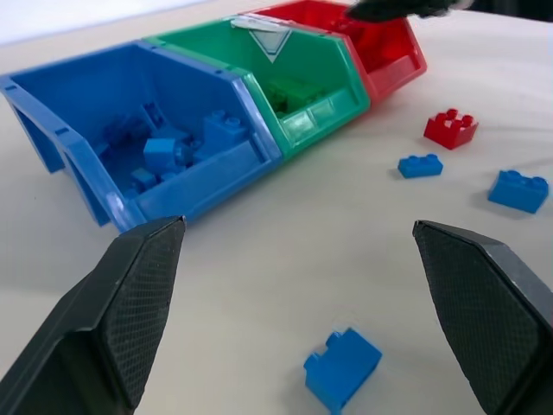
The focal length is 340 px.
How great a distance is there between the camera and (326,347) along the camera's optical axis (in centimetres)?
16.9

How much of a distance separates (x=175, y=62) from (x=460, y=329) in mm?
269

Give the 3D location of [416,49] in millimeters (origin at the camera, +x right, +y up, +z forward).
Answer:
(160, 180, 381)

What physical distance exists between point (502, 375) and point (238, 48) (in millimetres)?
366

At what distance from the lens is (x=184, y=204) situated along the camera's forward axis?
0.677ft

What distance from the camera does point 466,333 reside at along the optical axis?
76 millimetres

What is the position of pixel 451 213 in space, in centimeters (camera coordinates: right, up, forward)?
(12.6, -0.3, 24.2)

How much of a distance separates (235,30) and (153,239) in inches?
13.15

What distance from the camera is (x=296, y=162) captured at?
294 millimetres

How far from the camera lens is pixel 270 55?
0.35m

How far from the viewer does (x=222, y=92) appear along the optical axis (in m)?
0.25

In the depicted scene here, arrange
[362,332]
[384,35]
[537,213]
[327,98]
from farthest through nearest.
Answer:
1. [384,35]
2. [327,98]
3. [537,213]
4. [362,332]

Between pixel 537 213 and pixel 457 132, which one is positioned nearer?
pixel 537 213

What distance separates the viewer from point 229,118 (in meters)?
0.24

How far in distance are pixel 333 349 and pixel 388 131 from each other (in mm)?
237

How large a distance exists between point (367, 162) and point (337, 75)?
0.09 metres

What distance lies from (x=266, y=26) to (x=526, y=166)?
27.1 centimetres

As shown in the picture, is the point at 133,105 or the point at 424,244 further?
the point at 133,105

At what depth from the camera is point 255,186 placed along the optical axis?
0.27 metres

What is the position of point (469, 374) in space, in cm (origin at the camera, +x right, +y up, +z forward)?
(4.3, -3.7, 7.5)

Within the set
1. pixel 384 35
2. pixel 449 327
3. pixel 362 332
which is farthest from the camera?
pixel 384 35

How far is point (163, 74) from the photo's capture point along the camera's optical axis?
11.40 inches

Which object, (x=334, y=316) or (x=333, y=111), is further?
(x=333, y=111)
